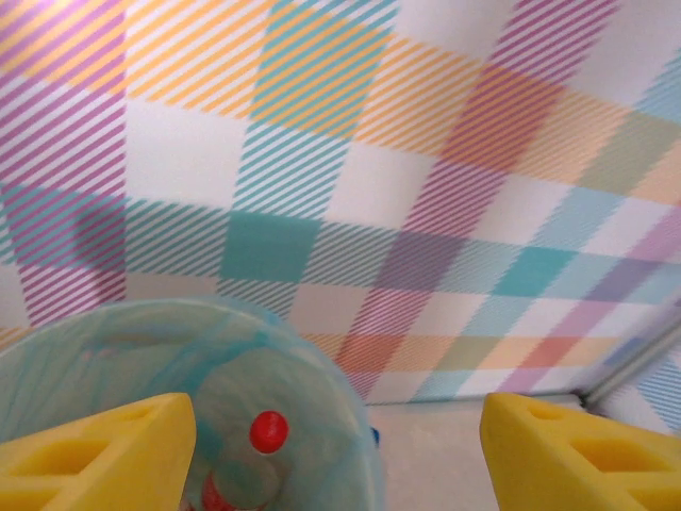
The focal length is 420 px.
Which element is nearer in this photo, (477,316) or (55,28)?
(55,28)

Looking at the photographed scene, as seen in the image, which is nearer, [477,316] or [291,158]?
[291,158]

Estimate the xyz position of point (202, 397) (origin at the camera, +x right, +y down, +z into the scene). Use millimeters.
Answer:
(-130, 139, 410)

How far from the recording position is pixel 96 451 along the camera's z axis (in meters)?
0.069

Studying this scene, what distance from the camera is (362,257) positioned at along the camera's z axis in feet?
1.496

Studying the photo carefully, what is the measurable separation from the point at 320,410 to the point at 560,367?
625mm

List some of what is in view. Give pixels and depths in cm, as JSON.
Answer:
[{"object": "bin", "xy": [129, 363], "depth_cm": 35.5}, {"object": "red cap", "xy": [268, 431], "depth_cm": 33.3}]

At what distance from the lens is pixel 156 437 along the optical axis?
7.5cm

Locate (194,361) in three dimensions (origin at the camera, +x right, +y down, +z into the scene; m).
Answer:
(-0.126, 0.094, 0.375)

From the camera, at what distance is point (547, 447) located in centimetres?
6.7

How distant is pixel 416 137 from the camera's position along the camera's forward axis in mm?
367

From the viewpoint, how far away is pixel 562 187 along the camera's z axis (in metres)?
0.449

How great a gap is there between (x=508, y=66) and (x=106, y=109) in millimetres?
312

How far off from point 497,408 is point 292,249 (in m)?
0.353

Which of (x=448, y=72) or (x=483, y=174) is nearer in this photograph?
(x=448, y=72)

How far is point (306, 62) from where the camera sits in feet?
0.997

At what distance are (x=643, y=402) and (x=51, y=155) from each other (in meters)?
0.987

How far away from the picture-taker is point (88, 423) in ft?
0.246
